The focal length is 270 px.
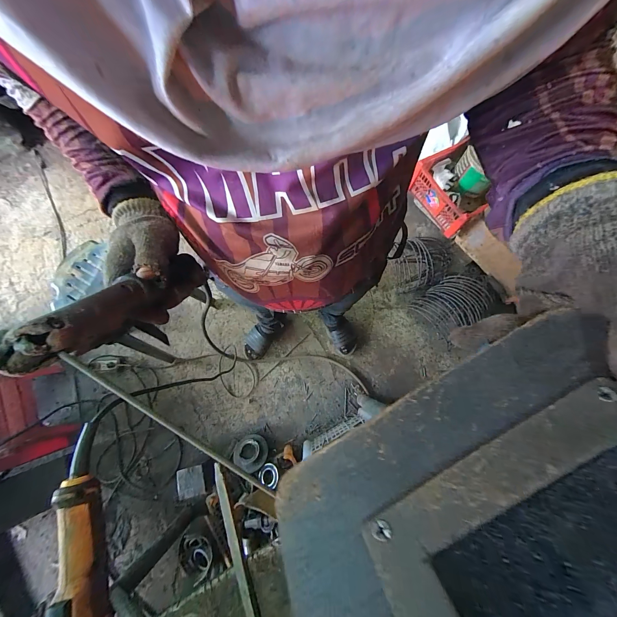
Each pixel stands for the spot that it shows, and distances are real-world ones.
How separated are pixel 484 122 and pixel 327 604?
1.188 ft

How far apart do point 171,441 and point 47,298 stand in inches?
35.55

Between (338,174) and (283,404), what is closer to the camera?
(338,174)

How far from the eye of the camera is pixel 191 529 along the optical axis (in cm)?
103.9

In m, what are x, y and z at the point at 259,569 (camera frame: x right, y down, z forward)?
(-0.051, 0.270, 0.284)

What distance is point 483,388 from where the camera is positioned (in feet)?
0.507

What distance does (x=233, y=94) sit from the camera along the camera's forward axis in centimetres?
13.7

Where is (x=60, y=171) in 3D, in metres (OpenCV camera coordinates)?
(-1.353, -0.744, 1.494)

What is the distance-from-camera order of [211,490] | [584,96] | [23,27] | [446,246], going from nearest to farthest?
[23,27], [584,96], [211,490], [446,246]

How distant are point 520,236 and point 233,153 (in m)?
0.212

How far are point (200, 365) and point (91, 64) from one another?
1200mm

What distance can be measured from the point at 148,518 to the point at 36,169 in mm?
1836

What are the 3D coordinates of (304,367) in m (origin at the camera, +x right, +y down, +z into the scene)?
(-0.018, 0.259, 1.201)

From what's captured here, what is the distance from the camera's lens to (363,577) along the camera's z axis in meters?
0.115

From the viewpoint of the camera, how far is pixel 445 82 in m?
0.130

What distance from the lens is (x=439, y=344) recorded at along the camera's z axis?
122.3 cm

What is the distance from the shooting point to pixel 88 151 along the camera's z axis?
0.986ft

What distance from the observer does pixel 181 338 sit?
1222 millimetres

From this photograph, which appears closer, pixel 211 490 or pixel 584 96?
pixel 584 96

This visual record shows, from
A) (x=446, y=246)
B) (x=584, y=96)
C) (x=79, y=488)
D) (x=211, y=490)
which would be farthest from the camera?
(x=446, y=246)

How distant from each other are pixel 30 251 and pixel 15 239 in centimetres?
12.5

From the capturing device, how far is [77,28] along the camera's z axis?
0.118 meters

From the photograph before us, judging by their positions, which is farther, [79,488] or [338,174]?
[79,488]
